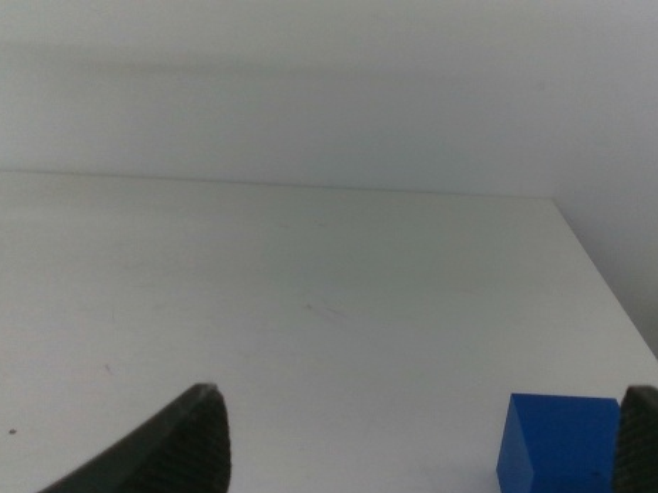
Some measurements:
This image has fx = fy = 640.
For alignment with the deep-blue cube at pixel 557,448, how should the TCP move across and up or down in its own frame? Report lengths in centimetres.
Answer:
6.1 right and 9.7 down
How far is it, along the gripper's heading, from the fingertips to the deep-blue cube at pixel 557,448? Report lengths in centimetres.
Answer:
12.3
